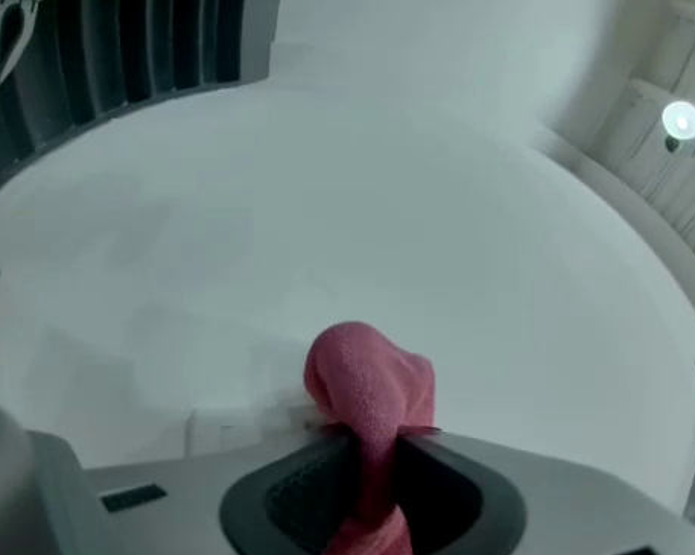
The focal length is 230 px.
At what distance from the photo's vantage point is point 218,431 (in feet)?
0.326

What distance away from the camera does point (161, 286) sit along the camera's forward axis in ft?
0.513

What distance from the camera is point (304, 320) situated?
6.05 inches

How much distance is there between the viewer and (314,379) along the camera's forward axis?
4.27 inches

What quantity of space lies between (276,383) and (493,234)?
0.989ft

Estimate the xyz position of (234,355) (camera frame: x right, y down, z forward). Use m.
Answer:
(-0.070, 0.046, 0.131)

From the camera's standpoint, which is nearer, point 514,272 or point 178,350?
point 178,350

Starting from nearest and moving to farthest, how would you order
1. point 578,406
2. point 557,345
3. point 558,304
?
point 578,406 < point 557,345 < point 558,304

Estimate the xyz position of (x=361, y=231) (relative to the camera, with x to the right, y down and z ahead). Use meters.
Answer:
(0.013, -0.045, 0.225)

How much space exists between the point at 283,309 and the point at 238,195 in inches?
6.39

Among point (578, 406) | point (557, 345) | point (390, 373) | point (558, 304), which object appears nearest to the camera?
point (390, 373)

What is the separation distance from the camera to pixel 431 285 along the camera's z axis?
0.191 metres

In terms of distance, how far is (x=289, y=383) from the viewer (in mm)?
124

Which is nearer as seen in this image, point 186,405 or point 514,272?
point 186,405

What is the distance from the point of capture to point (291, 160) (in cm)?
31.7

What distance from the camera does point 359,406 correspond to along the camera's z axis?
89 mm

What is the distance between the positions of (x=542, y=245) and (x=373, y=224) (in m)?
0.276

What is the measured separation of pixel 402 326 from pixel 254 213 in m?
0.177

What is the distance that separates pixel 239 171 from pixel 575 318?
1.495 ft

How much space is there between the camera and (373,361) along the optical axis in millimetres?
100

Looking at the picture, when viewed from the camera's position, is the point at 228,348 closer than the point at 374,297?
Yes

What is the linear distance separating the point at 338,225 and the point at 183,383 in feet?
0.596

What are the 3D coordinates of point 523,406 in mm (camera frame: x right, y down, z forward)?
(128, 92, 122)
